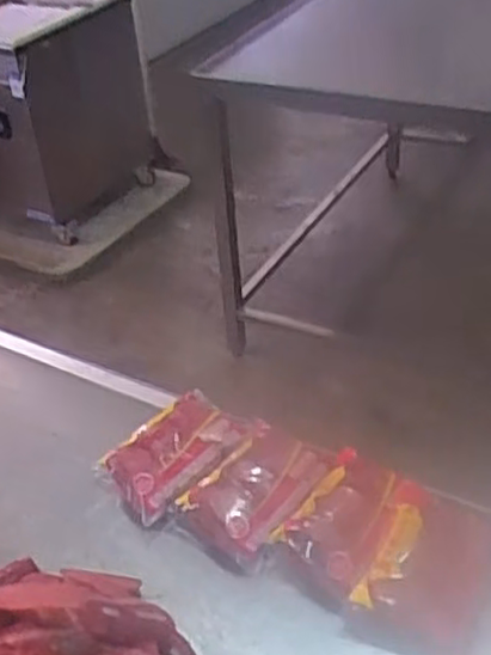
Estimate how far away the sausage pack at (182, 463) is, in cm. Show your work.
Edges: (132, 519), (240, 417)
Real size ≈ 15.1 cm
Size in the image = √((240 − 132)² + (519 − 417)²) = 149 px
Focal length ≈ 830 px
Distance from the camera = focal length × real size / size in the image = 830 × 15.1 / 149 = 84.1 cm
